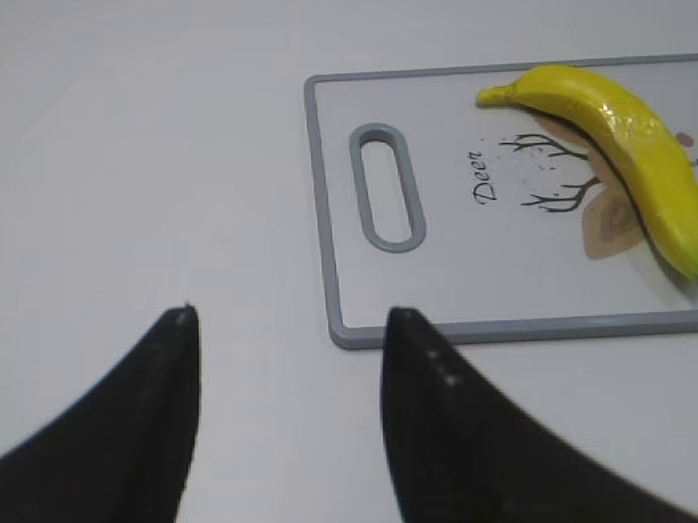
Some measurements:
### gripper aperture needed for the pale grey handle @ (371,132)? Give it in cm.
Side to side, the width of the pale grey handle @ (371,132) is about 4.0cm.

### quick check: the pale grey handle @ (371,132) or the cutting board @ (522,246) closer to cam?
Out of the pale grey handle @ (371,132) and the cutting board @ (522,246), closest to the camera is the cutting board.

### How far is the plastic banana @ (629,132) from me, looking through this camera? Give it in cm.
The estimated depth of the plastic banana @ (629,132) from the camera is 42.3cm.

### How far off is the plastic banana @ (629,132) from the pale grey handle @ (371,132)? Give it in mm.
Straight-line distance, the pale grey handle @ (371,132) to the plastic banana @ (629,132): 166mm.

